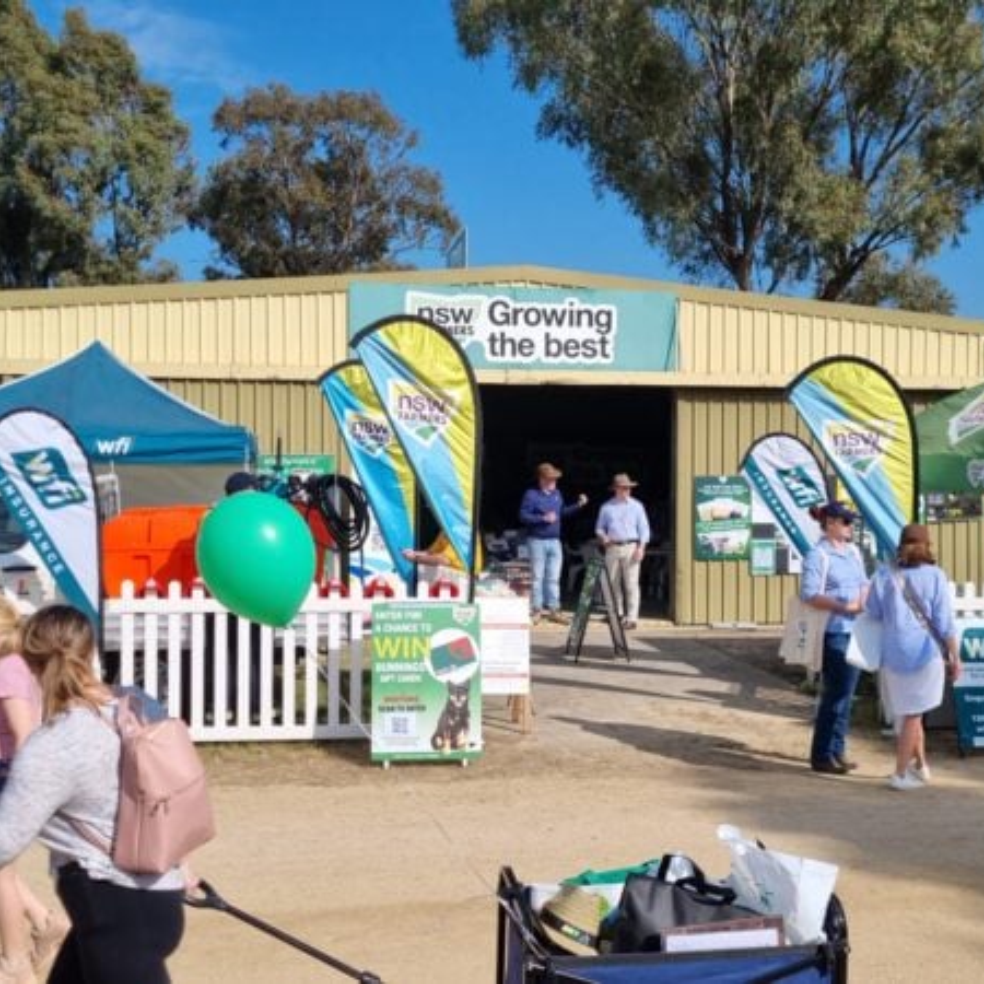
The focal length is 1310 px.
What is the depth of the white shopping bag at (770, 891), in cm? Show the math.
Edge pixels: (715, 830), (838, 879)
True span ~ 31.8 cm
Apparent span = sqrt((838 - 715)**2 + (879 - 830)**2) = 132 px
Distance = focal length * true span / apparent span = 1310 * 31.8 / 132 = 315.6 cm
